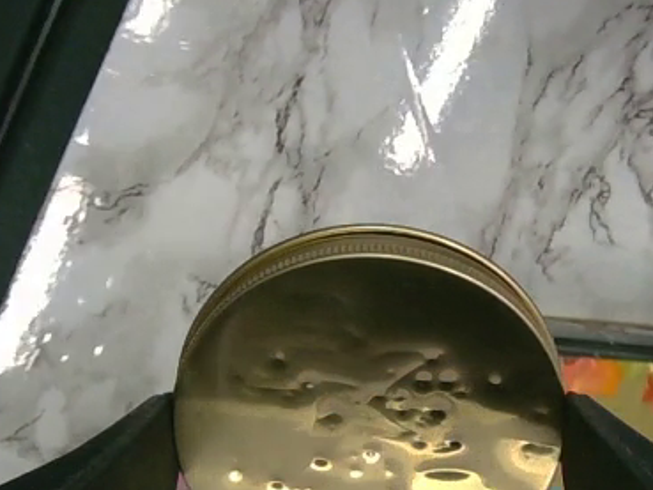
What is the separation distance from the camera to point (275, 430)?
14.2cm

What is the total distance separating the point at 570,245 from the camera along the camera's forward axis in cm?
29.7

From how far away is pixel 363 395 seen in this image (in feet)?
0.454

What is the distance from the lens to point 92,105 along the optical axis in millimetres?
279

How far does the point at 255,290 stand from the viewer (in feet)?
0.439

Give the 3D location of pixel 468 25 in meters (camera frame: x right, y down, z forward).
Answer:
(0.057, -0.087, 0.281)

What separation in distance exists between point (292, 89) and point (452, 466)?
0.180 meters

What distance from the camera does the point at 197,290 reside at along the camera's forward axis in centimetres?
29.2

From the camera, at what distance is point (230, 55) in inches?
10.98

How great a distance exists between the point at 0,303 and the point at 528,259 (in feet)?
0.715

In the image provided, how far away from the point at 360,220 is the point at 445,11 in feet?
0.290

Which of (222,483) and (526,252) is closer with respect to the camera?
(222,483)

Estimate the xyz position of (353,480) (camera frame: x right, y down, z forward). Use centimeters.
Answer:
(0.6, 5.0, 14.5)

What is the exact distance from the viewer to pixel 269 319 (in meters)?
0.135

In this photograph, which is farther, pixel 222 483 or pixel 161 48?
pixel 161 48

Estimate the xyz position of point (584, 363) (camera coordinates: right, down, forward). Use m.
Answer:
(0.114, 0.052, 0.294)

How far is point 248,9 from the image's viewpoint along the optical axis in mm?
276

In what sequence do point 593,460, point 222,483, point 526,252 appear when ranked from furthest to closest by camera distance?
point 526,252, point 222,483, point 593,460

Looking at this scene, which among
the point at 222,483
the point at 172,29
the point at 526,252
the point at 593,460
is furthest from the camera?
the point at 526,252

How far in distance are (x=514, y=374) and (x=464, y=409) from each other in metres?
0.013

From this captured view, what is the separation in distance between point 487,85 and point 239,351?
0.190m

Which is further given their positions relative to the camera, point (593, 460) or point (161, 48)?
point (161, 48)

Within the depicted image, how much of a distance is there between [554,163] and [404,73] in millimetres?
74
